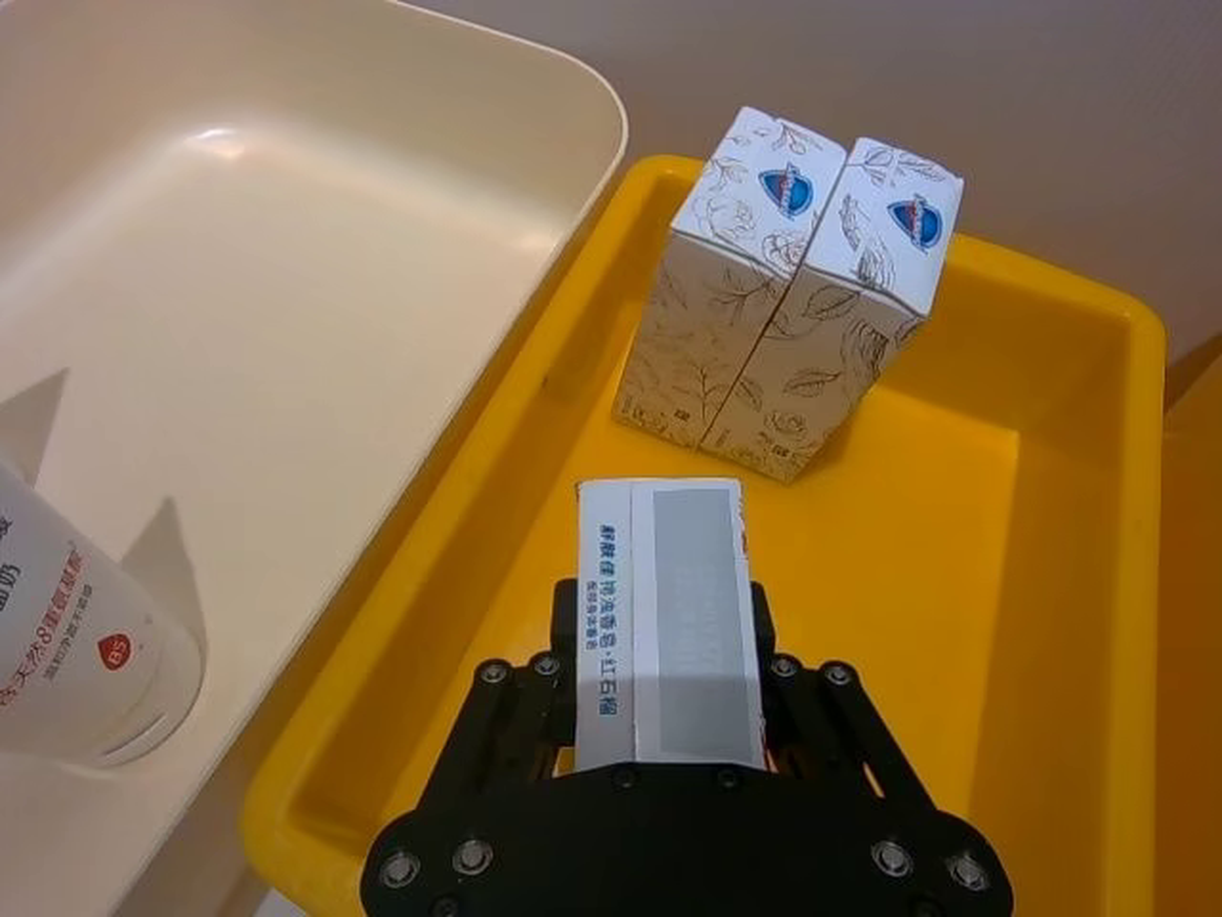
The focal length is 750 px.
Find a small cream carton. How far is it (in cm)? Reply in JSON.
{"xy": [665, 614], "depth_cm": 14.5}
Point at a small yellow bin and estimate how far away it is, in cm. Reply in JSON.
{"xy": [1070, 572], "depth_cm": 21.4}
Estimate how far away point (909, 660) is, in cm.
24.5
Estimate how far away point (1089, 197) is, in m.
0.242
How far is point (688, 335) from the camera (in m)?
0.226
